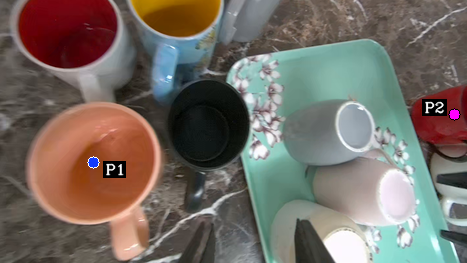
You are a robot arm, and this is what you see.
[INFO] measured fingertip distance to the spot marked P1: 23.2cm.
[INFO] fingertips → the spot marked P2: 39.0cm.
